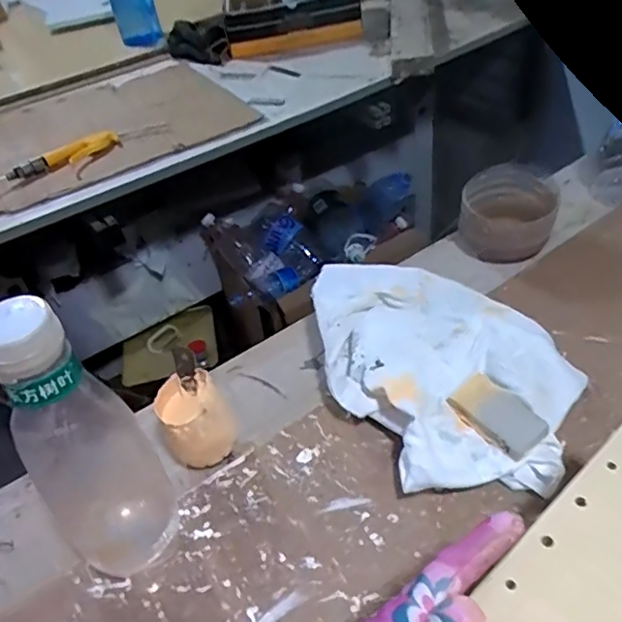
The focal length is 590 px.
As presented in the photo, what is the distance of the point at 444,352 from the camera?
52.3 centimetres

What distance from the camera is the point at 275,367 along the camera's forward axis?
0.590 meters

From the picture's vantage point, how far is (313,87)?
4.038 feet

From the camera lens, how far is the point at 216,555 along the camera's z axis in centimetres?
44.6

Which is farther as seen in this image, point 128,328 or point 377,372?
point 128,328

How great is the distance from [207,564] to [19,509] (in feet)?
0.616

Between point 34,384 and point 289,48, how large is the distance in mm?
1253

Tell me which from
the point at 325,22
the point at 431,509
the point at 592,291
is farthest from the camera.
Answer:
the point at 325,22

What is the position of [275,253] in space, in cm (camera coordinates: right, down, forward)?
(-8.6, -14.1, 144.5)

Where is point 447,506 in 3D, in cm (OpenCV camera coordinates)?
(10.4, 15.0, 45.3)

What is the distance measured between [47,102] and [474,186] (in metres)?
1.189

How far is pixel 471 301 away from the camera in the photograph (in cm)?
57.4

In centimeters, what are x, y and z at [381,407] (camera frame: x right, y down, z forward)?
(5.9, 8.1, 49.9)

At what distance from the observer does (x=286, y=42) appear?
137.4 centimetres

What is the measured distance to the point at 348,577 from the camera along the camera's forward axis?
0.421 meters

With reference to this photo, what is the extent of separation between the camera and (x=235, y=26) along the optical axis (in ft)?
4.430

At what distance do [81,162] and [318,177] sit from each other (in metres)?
0.762

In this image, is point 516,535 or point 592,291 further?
point 592,291

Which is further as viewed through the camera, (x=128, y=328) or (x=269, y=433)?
(x=128, y=328)

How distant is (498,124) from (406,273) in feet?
3.560

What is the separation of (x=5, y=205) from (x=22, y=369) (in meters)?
0.838

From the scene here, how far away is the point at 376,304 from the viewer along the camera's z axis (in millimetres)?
611

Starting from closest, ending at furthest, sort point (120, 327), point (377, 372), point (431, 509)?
point (431, 509), point (377, 372), point (120, 327)
